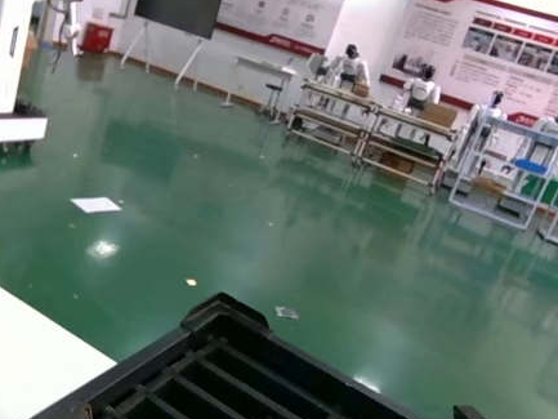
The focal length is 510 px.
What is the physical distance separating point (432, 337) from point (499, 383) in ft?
1.197

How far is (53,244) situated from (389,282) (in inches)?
76.75

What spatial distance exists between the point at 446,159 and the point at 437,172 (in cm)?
17.6

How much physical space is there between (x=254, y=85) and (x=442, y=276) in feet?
13.781

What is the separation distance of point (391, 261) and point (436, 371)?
4.159ft

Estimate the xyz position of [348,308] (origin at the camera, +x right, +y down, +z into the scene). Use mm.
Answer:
(353, 508, 2633)

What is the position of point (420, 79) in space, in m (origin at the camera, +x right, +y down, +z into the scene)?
(1.741, -1.608, 6.329)

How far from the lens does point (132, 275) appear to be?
2251 mm

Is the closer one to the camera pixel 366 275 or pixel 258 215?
pixel 366 275

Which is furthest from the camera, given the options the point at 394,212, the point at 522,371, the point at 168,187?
the point at 394,212

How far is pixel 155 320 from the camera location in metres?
1.989

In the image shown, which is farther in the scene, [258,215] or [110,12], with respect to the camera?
[110,12]

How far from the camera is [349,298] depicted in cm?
275.8

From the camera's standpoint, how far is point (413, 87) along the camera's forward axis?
19.576 feet

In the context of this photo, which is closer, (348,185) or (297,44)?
(348,185)

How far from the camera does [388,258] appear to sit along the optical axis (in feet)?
11.721

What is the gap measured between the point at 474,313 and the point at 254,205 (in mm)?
1605

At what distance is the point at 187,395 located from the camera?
455 mm

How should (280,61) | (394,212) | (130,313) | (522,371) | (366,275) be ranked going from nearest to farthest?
(130,313)
(522,371)
(366,275)
(394,212)
(280,61)

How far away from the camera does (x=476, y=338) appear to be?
9.242ft

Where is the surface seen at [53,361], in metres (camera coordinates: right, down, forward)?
(-0.275, 0.186, 0.599)

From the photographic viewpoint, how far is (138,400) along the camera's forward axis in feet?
1.395

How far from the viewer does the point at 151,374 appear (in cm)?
45.6
